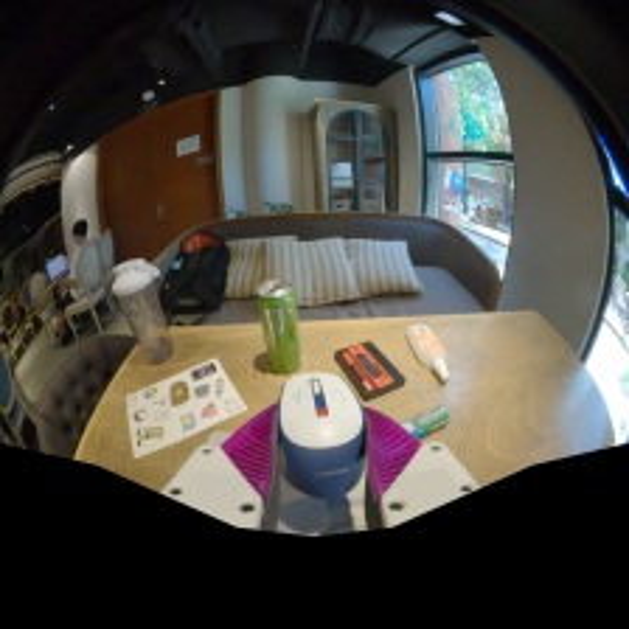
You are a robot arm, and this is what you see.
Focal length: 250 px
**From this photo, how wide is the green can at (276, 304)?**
about 5.2cm

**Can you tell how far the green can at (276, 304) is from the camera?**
about 35.1cm

